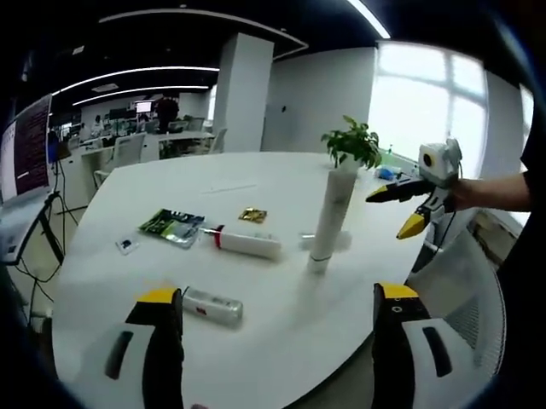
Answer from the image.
* **the tall white tube at (331,220) distance from viewpoint:** 0.265 m
* **depth of the round white worktop at (256,315):** 0.224 m
* **the small labelled bottle at (212,304)/the green packet at (173,226) farther from lens:** the green packet
* **distance camera to the spot at (161,238):** 0.336 m
* **range to the small gold sachet at (252,216):** 0.472 m
